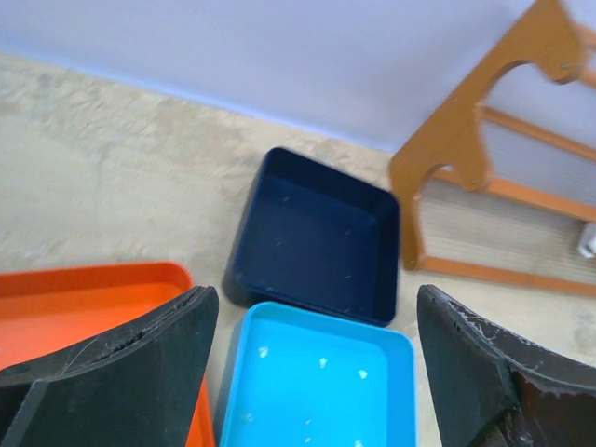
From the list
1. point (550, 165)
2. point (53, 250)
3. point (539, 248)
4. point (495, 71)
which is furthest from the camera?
point (539, 248)

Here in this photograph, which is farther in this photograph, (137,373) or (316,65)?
(316,65)

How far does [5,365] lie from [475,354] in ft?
1.256

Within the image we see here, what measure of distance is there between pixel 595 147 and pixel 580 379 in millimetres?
701

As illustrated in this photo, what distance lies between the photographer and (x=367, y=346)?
18.09 inches

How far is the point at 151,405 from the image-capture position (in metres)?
0.098

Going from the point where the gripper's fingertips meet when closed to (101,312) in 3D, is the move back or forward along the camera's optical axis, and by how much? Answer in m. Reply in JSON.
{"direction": "forward", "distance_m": 0.234}

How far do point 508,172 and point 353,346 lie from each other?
416mm

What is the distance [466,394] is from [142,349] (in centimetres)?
7.5

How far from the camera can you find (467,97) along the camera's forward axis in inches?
18.47

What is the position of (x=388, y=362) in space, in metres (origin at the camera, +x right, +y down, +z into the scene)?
(0.105, 0.161, 0.452)

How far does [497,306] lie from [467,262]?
88mm

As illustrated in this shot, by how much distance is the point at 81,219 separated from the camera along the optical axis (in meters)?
0.418

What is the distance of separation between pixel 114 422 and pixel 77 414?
0.044ft

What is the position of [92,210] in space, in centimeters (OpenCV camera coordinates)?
(-20.7, -1.3, 42.6)

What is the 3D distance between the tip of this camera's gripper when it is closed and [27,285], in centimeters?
30.5

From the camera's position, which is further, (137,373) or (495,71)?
(495,71)

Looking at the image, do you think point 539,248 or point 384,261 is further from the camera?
point 539,248

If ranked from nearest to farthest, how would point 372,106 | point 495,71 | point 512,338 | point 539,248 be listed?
point 512,338, point 495,71, point 372,106, point 539,248

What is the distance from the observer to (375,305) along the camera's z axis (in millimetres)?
479

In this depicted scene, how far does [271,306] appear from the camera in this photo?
0.387 metres

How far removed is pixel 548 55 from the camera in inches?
14.35

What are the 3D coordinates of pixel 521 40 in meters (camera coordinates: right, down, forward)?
(0.236, -0.193, 0.399)

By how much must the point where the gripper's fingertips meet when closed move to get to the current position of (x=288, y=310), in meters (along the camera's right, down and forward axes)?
(-0.015, 0.058, 0.245)

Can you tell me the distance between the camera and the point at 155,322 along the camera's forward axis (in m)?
0.105

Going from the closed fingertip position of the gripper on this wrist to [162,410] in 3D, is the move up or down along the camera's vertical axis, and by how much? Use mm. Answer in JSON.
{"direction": "down", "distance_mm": 21}

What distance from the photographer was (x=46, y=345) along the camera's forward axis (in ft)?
1.168
